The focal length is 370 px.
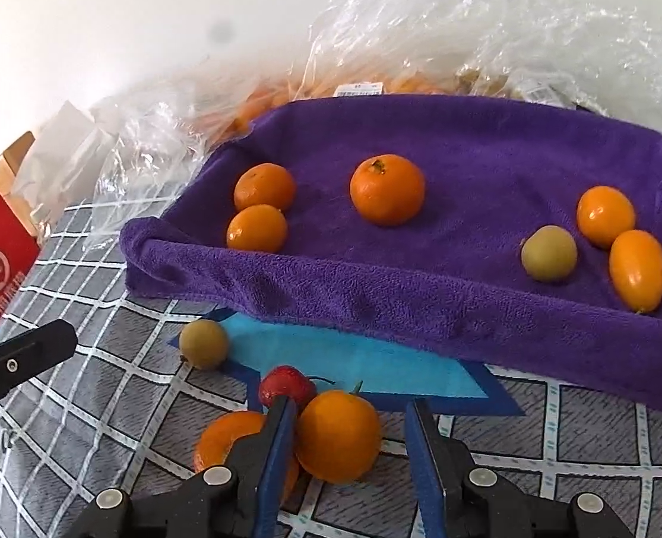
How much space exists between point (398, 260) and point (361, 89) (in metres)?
0.226

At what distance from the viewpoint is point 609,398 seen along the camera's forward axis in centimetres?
10.9

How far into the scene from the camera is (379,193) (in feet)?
0.622

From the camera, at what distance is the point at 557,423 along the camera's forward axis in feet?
0.364

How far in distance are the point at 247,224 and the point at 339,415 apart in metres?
0.123

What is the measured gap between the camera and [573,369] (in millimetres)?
115

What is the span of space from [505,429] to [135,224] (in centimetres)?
23.3

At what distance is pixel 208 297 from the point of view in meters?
0.199

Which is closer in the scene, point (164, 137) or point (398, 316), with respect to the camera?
point (398, 316)

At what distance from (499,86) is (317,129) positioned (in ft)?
0.543

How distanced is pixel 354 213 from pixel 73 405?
21.3cm

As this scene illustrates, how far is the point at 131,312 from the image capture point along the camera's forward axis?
21.3 centimetres

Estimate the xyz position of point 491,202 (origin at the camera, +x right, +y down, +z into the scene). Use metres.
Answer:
(0.095, -0.042, 0.203)

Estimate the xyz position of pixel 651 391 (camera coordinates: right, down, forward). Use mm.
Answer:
(127, 44, 97)

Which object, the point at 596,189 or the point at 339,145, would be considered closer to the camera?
the point at 596,189

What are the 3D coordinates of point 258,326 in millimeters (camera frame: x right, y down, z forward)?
(-37, 29, 182)

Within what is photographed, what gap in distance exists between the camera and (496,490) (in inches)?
2.52

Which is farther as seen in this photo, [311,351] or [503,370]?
[311,351]

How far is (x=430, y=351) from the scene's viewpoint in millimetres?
146

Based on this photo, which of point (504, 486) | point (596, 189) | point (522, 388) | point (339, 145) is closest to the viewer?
point (504, 486)

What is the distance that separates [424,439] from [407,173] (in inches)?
5.59

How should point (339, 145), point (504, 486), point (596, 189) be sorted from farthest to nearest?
point (339, 145)
point (596, 189)
point (504, 486)

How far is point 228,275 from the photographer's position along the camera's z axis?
176mm
